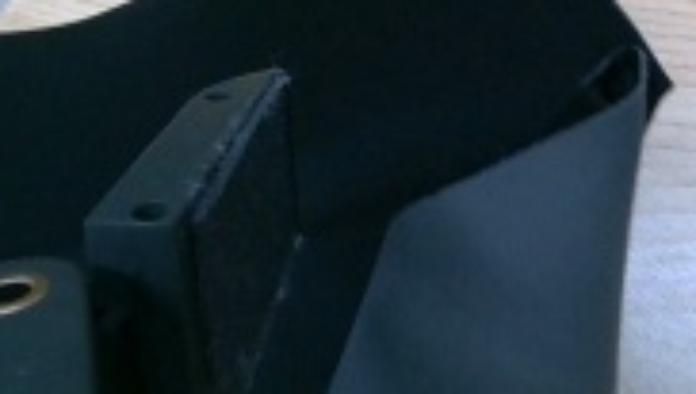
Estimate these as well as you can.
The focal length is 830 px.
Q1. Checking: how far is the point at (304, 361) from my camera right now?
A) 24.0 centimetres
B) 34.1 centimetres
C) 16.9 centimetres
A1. C) 16.9 centimetres

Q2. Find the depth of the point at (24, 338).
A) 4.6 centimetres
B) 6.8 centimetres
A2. B) 6.8 centimetres

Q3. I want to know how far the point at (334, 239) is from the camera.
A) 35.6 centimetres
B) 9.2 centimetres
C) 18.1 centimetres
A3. C) 18.1 centimetres

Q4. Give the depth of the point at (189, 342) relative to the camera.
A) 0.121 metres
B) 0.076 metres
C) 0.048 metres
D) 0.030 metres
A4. B) 0.076 metres

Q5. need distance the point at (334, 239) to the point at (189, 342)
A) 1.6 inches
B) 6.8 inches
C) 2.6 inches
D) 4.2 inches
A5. D) 4.2 inches

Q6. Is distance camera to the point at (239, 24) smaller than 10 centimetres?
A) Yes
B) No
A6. B) No

